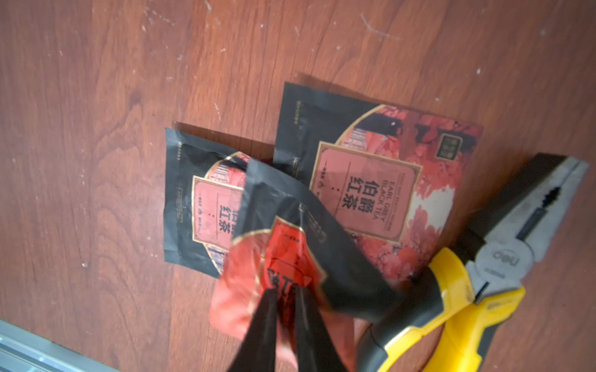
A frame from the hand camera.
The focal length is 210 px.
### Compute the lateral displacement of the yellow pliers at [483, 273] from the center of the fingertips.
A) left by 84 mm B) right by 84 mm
B

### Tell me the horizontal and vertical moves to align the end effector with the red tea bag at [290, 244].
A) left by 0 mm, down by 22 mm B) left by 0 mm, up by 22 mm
B

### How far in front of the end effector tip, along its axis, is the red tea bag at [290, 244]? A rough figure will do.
11 mm

